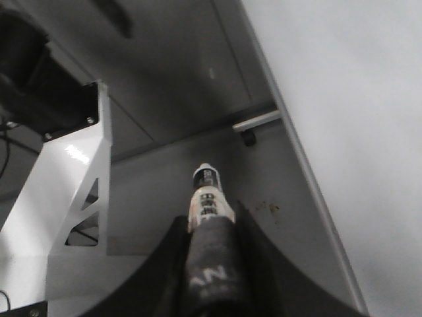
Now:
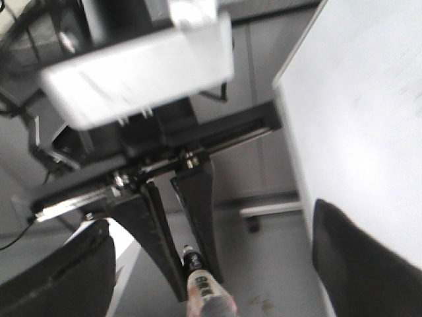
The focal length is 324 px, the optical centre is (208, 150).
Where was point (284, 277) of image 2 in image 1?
[286, 180]
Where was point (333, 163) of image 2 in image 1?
[296, 29]
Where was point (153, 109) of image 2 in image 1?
out of view
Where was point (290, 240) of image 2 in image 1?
[287, 145]
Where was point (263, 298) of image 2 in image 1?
[268, 202]
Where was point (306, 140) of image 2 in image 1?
[270, 17]
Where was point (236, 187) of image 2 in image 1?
[225, 104]
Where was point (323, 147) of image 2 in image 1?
[285, 16]
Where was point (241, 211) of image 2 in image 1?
[235, 127]
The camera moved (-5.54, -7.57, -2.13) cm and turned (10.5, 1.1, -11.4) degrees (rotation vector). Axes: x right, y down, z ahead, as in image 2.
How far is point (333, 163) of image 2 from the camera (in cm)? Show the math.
In image 1: (296, 29)
Lens distortion: small
Without the rotation = (296, 29) rotated by (-10.5, -1.1, 11.4) degrees = (301, 111)
Shift in y = 111 − 163 = -52 px
Pixels from centre = 111 − 150 = -39 px
Depth = (focal length × move down − pixels from centre × move ahead) / shift = (324 × (-7.57) − (-39) × (-2.13)) / (-52) = (-2452.68 − 83.07) / (-52) = -2535.75 / (-52) = 48.8 cm
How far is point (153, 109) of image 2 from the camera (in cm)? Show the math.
In image 1: out of view, so can't triangulate
Depth ≈ 17.6 cm
